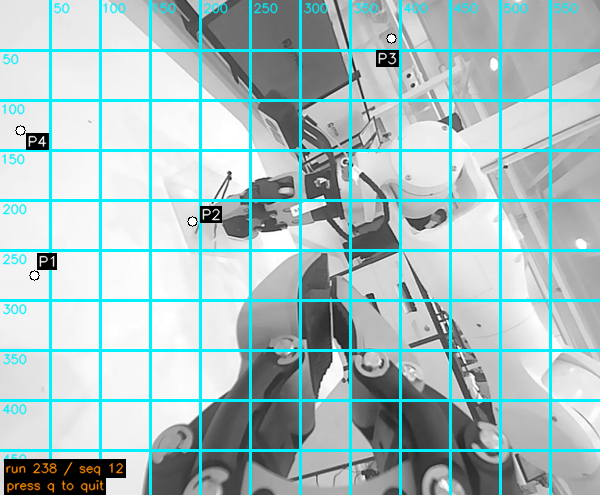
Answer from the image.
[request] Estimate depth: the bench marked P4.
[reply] 0.246 m.
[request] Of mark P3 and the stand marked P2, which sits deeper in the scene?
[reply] Mark P3.
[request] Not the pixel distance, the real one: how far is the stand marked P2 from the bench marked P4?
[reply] 0.170 m.
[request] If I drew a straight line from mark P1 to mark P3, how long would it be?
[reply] 5.520 m.
